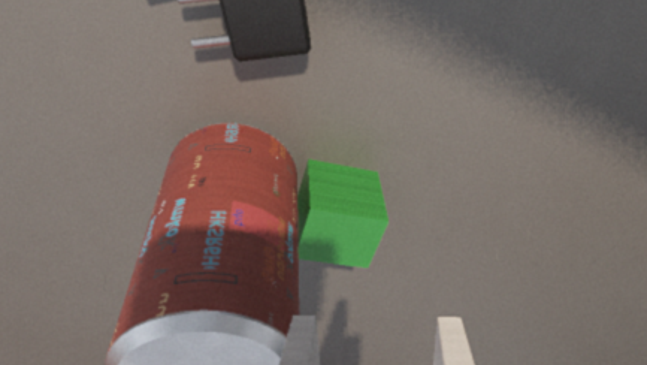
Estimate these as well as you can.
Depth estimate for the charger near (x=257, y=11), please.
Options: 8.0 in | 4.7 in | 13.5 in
8.0 in
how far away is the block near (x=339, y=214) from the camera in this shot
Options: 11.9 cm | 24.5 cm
24.5 cm
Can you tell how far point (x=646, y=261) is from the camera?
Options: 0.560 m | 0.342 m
0.342 m
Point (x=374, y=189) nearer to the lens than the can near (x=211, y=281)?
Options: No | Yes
No
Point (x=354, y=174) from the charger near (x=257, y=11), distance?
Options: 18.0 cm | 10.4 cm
10.4 cm
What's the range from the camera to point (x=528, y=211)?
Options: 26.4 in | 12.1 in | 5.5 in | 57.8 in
12.1 in
